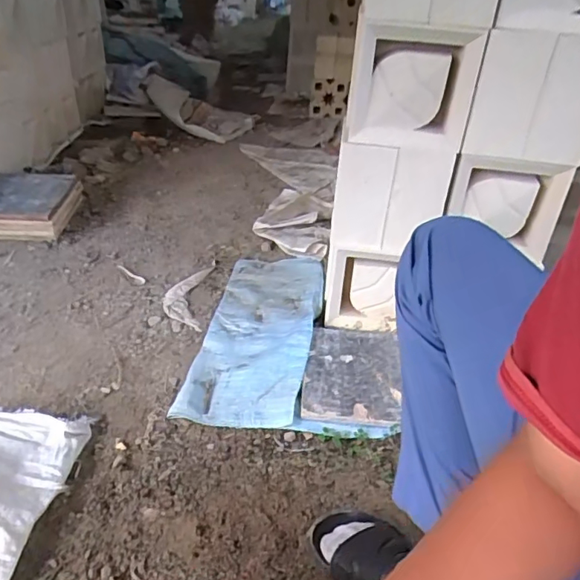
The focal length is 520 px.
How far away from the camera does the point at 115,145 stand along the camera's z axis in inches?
79.41

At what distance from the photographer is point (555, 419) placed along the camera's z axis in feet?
1.11

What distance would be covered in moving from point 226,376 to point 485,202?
24.23 inches

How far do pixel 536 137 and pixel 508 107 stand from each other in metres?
0.07

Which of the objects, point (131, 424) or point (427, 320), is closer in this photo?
point (427, 320)

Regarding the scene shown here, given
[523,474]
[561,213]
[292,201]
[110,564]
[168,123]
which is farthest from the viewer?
[168,123]

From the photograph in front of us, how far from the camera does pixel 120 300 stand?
3.964ft

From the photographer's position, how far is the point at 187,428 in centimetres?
90.8

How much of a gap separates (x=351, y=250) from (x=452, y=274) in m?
0.48

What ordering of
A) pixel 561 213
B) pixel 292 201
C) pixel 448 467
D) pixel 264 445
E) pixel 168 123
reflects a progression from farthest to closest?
pixel 168 123, pixel 292 201, pixel 561 213, pixel 264 445, pixel 448 467

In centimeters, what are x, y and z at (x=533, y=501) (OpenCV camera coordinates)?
(18.2, 15.8, 39.1)

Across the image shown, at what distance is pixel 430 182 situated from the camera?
101.7cm

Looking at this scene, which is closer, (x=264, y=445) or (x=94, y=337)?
(x=264, y=445)

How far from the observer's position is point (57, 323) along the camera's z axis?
1.13 metres

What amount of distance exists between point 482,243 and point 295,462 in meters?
0.48

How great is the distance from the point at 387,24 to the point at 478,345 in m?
0.58

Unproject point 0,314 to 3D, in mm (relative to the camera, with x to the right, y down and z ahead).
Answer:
(-618, 53, 1116)

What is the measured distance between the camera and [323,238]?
1.54m

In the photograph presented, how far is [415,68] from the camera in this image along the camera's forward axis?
0.96 m

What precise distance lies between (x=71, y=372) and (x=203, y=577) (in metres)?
0.49

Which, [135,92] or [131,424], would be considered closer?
[131,424]

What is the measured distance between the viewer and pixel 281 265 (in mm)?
1414

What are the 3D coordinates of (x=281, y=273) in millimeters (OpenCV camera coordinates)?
(-23, -44, 1381)
